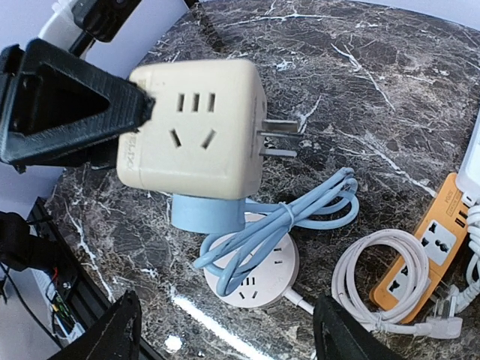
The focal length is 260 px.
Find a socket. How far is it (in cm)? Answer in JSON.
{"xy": [440, 232], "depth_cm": 18.7}
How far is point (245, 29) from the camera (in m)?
0.473
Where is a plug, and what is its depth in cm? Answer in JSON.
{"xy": [199, 151], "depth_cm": 9.4}
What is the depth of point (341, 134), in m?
0.301
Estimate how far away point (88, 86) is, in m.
0.095
